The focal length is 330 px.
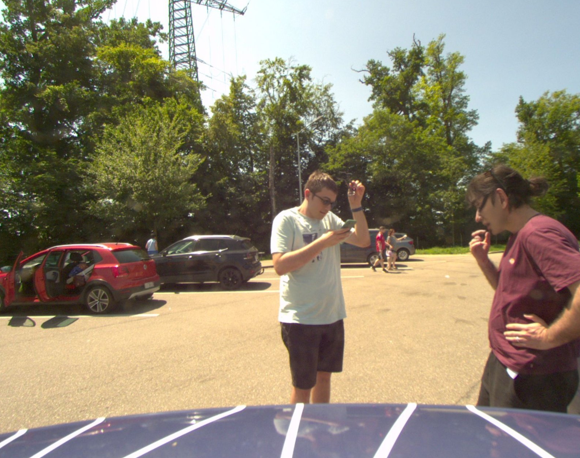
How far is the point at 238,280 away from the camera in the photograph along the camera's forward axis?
9.49m

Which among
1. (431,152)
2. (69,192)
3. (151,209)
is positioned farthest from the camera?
(431,152)

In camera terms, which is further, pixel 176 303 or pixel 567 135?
pixel 567 135

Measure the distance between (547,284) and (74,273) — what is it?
8341mm

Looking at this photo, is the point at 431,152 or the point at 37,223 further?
the point at 431,152

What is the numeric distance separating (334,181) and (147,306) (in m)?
20.8

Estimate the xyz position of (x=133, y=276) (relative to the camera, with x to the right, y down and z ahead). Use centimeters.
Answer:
(-339, 104, 727)

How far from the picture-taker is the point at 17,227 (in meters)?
19.3

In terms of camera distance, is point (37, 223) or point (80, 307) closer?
point (80, 307)

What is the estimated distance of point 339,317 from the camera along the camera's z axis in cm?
215

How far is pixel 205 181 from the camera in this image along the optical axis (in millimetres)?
23608

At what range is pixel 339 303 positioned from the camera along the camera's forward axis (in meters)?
2.08

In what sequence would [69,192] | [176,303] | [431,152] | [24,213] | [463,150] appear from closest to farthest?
[176,303]
[24,213]
[69,192]
[431,152]
[463,150]

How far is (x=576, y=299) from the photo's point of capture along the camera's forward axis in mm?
1102

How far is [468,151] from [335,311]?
37811 mm

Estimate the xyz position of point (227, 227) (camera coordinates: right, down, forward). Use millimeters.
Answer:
(-4352, -119, 23353)

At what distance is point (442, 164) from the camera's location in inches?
1095

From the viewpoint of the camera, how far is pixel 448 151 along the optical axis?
99.6ft

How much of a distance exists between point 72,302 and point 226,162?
19.0 metres

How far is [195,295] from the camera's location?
959 centimetres

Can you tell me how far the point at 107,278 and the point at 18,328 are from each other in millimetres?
1892

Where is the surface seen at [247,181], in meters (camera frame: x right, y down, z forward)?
(-3.19, -3.58, 25.46)

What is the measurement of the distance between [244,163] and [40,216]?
14.2 meters
